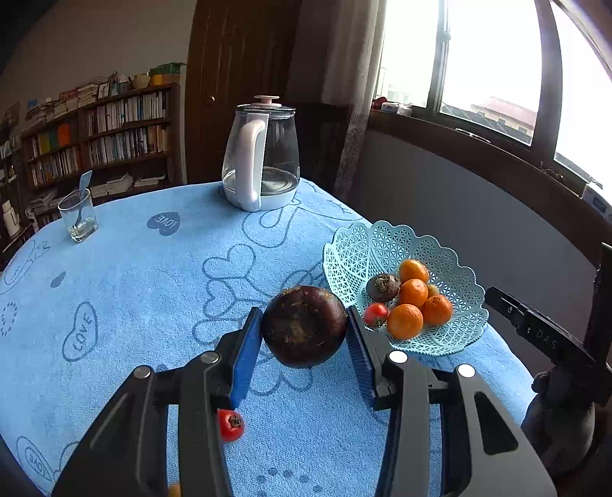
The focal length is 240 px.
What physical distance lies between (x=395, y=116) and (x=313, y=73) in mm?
645

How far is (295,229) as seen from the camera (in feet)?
1.237

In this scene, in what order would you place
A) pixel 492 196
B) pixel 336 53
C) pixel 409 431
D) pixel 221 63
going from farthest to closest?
pixel 221 63
pixel 336 53
pixel 492 196
pixel 409 431

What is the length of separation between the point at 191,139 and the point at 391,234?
185.7 centimetres

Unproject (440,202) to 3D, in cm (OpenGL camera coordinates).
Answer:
(50.1, 18.3, -74.1)

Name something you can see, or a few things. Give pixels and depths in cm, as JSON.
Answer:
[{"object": "kettle", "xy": [262, 161], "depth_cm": 36.5}, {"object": "basket", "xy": [367, 244], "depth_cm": 32.5}, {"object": "tabletop", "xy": [152, 275], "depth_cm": 25.7}]

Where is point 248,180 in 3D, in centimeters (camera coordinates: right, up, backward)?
(-8.2, 10.7, -33.3)

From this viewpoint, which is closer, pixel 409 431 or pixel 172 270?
pixel 409 431

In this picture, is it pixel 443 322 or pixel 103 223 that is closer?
pixel 443 322

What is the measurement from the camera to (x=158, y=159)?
4.876 ft

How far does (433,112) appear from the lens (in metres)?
0.780

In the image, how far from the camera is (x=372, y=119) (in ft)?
3.324

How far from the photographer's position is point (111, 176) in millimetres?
1373

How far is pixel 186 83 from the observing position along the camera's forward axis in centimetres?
129.9

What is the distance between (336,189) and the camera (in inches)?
47.95

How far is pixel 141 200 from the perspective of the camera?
1.318ft

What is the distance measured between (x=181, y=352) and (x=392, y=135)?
1.094m

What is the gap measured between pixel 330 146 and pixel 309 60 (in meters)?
0.660
